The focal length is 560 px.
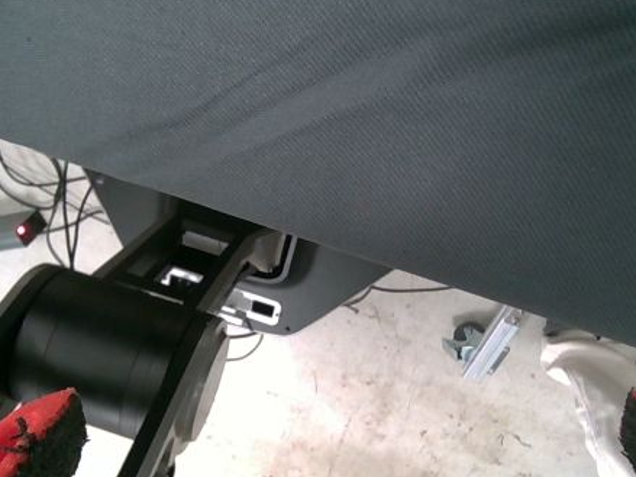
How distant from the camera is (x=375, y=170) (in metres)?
0.146

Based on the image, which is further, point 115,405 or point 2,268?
point 2,268

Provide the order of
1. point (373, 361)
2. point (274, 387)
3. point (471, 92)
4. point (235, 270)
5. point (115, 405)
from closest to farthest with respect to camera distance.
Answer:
1. point (471, 92)
2. point (115, 405)
3. point (235, 270)
4. point (373, 361)
5. point (274, 387)

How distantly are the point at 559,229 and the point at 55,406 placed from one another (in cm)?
12.3

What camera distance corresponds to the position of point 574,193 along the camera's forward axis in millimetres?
139

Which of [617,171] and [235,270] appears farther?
[235,270]

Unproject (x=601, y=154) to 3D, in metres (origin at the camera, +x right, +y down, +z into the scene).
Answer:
(0.066, -0.019, 0.132)

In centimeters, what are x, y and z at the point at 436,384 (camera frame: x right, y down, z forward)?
(30.8, 38.1, 143.4)

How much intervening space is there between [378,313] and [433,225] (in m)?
1.206

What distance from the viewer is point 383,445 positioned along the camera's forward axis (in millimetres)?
1633

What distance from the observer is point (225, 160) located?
152mm

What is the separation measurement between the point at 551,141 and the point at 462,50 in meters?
0.030

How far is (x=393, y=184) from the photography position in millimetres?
147

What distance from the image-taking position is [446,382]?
4.654 feet

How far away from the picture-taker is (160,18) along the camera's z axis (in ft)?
0.442

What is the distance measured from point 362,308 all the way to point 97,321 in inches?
37.17

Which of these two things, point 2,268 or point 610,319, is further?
point 2,268

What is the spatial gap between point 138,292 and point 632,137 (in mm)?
432

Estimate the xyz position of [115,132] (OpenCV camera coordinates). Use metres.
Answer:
(-0.056, -0.029, 0.154)

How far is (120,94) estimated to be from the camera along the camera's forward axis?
148mm

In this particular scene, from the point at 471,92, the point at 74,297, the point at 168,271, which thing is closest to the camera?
the point at 471,92

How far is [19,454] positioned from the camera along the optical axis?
73 mm

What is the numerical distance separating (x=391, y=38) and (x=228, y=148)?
1.99 inches
